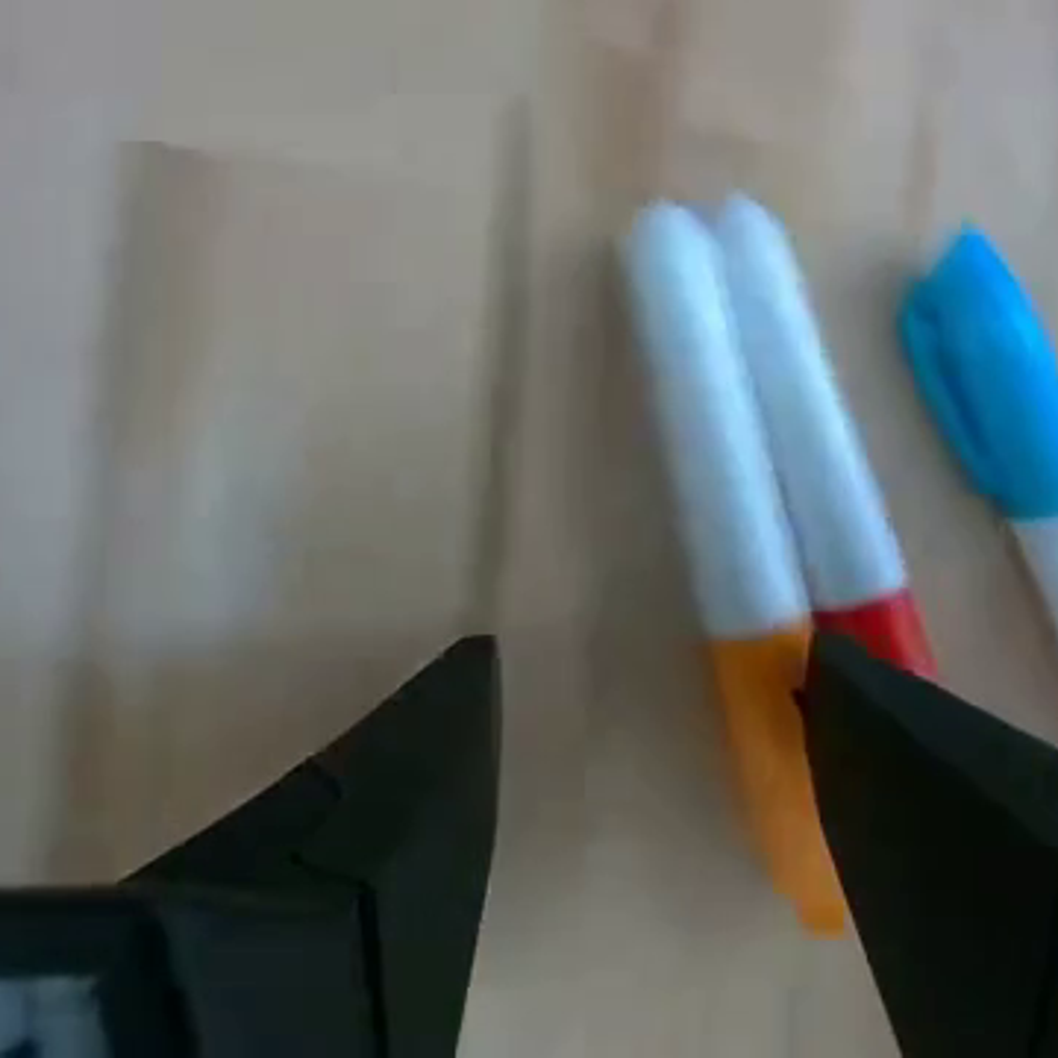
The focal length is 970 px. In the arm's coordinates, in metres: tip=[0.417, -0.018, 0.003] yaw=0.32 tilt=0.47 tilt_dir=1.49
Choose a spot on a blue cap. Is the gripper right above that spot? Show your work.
Blue cap: pixel (980, 351)
Going straight down, the gripper lands at: (647, 681)
Gap right in the image ≈ 0.041 m
Gap up in the image ≈ 0.042 m
Image right, in the arm's axes = (cos(yaw), sin(yaw)) = (cos(0.32), sin(0.32)) = (0.949, 0.315)
Image up, in the arm's axes = (-sin(yaw), cos(yaw)) = (-0.315, 0.949)
Move = gap right × image right + gap up × image up = 0.041 × (0.949, 0.315) + 0.042 × (-0.315, 0.949) = (0.026, 0.053) m
New position = tip + move = (0.417, -0.018) + (0.026, 0.053) = (0.443, 0.035) m
Distance to move = √(0.026² + 0.053²) = 0.059 m
Lined up (within 0.02 m)? 0.059 ≥ 0.02, so no
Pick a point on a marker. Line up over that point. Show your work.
Marker: pixel (733, 518)
Going straight down, the gripper lands at: (647, 681)
Gap right in the image ≈ 0.009 m
Gap up in the image ≈ 0.020 m
Image right, in the arm's axes = (cos(yaw), sin(yaw)) = (cos(0.32), sin(0.32)) = (0.949, 0.315)
Image up, in the arm's axes = (-sin(yaw), cos(yaw)) = (-0.315, 0.949)
Move = gap right × image right + gap up × image up = 0.009 × (0.949, 0.315) + 0.020 × (-0.315, 0.949) = (0.002, 0.022) m
New position = tip + move = (0.417, -0.018) + (0.002, 0.022) = (0.419, 0.004) m
Distance to move = √(0.002² + 0.022²) = 0.022 m
Lined up already (within 0.02 m)? 0.022 ≥ 0.02, so no
